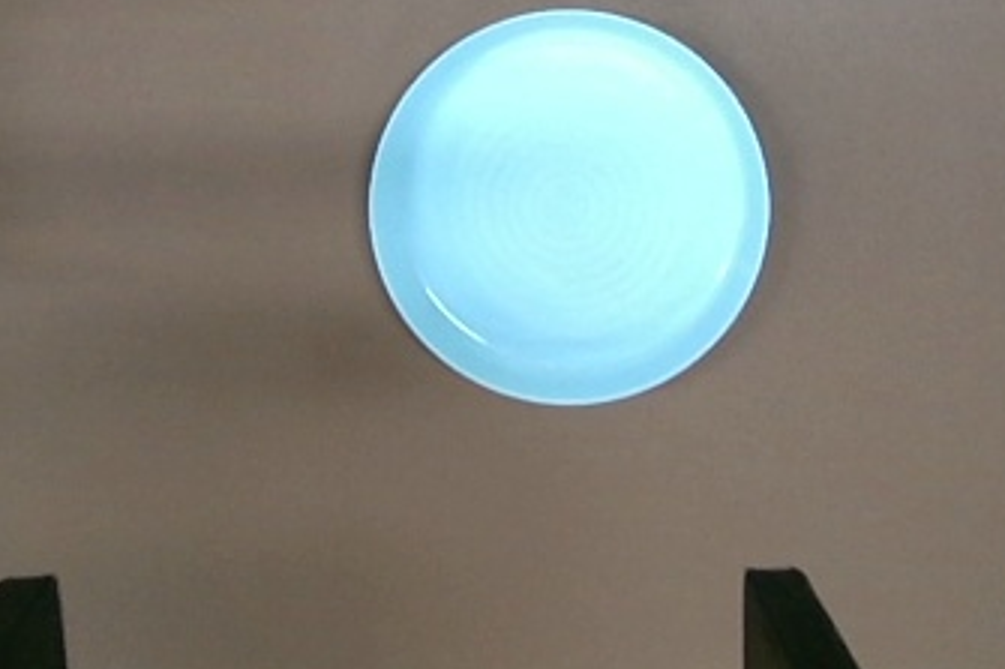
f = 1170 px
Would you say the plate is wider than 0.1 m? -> Yes.
